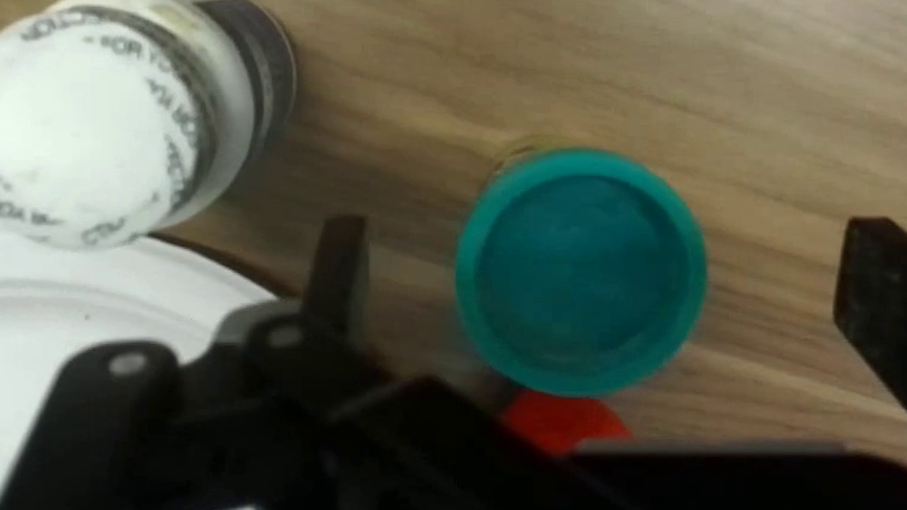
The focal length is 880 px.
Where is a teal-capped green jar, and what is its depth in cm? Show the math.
Location: (584, 272)
Opposite edges: (459, 252), (704, 293)
Apparent span = √((704 - 459)² + (293 - 252)²) = 248 px
Physical span ≈ 5.0 cm
Distance from the camera = focal length · physical span / apparent span = 880 · 5.0 / 248 = 17.7 cm
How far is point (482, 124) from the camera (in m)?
0.227
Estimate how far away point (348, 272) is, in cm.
13.3
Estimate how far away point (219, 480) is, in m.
0.113
